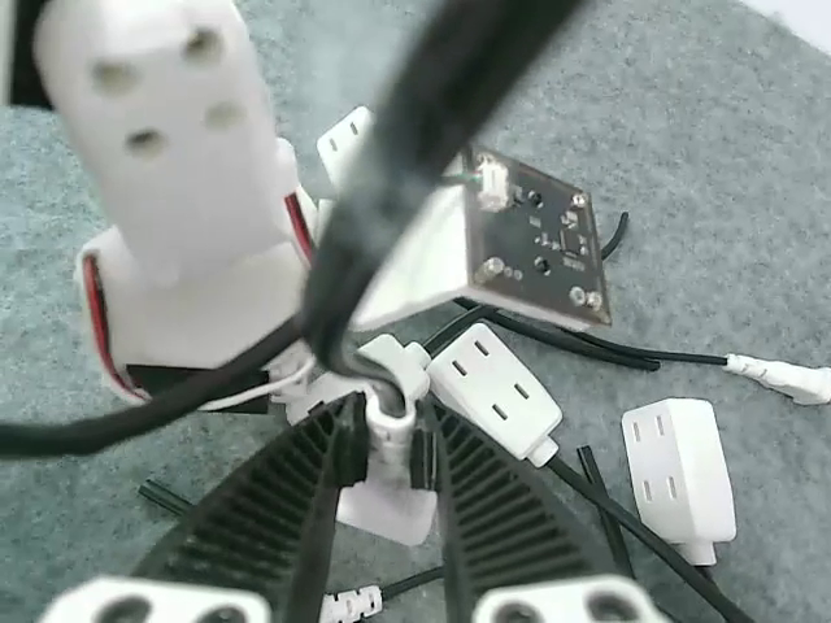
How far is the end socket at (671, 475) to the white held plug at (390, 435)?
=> 13.4 centimetres
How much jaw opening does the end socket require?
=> 3.4 centimetres
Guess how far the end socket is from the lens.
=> 21.0 centimetres
